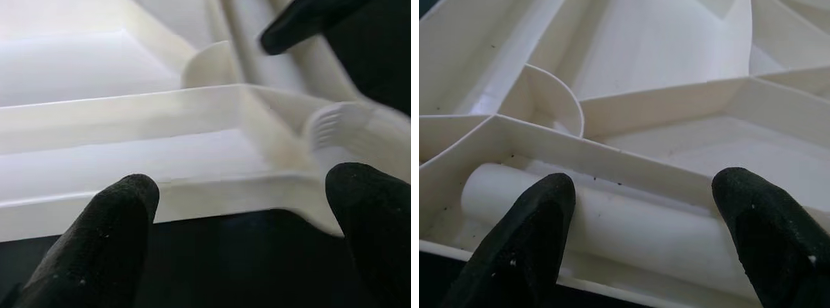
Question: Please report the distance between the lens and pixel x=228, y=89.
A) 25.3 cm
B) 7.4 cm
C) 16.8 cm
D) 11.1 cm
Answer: C

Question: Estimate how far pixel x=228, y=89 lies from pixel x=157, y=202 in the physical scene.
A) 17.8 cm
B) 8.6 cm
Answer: B

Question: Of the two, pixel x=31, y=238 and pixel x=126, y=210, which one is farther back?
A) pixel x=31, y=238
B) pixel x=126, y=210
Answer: A

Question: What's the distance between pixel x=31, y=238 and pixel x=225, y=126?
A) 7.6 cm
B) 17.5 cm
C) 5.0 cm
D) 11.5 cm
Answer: D

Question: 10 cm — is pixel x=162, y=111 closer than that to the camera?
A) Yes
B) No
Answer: B

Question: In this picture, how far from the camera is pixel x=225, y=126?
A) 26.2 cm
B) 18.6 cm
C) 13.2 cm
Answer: B

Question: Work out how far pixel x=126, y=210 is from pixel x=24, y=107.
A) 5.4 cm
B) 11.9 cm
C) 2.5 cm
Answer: B

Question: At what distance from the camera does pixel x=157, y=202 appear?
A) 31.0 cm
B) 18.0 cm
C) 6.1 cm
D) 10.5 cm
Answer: D

